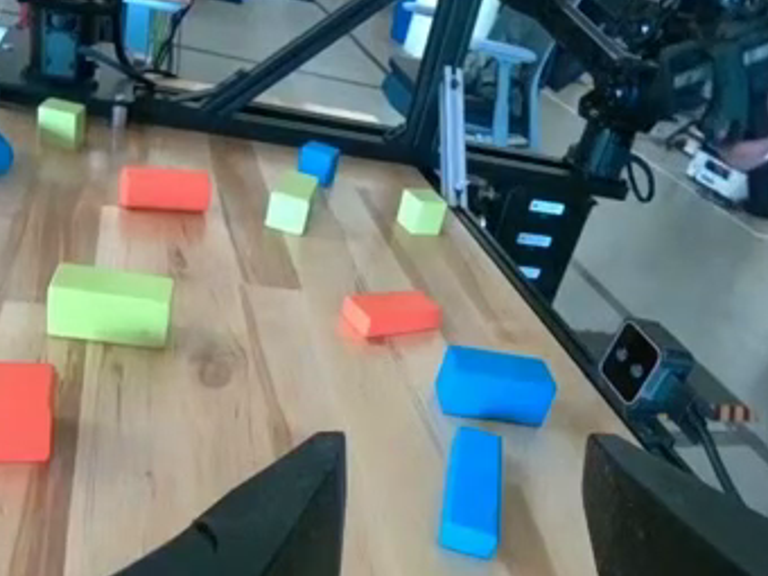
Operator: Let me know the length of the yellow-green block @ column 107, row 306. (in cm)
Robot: The longest measurement of the yellow-green block @ column 107, row 306 is around 6.1cm.
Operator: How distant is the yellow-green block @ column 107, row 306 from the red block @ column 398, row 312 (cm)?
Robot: The segment joining the red block @ column 398, row 312 and the yellow-green block @ column 107, row 306 has a length of 18.2cm.
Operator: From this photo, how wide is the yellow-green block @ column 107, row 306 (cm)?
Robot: For the yellow-green block @ column 107, row 306, the width is 3.9cm.
